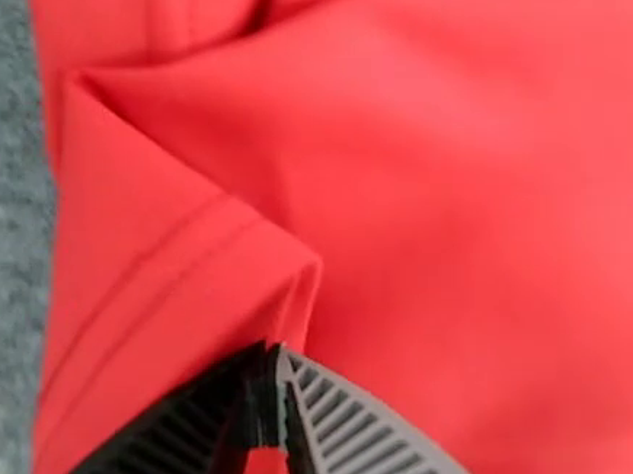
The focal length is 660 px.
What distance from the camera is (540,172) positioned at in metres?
0.150

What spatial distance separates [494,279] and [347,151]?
0.046 meters

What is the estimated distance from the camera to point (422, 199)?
150 millimetres

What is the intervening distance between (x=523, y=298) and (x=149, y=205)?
88 millimetres

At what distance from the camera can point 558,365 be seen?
0.534 feet

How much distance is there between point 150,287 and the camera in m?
0.131

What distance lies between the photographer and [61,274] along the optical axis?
13.7cm

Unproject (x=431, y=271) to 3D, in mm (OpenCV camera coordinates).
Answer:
(27, 8, 155)

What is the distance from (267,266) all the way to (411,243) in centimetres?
3.8

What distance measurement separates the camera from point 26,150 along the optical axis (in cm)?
13.6

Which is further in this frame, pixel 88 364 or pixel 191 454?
pixel 88 364

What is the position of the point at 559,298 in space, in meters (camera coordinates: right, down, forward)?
(0.057, 0.015, 0.157)

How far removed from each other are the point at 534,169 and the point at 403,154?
30mm

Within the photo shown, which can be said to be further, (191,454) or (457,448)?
(457,448)

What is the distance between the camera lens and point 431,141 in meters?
0.145

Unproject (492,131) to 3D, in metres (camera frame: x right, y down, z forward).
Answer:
(0.038, -0.023, 0.147)

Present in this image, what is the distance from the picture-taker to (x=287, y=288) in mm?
134

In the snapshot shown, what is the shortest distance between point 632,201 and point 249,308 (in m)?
0.092

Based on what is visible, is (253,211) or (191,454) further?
(253,211)

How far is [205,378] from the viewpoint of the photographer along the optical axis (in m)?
0.114
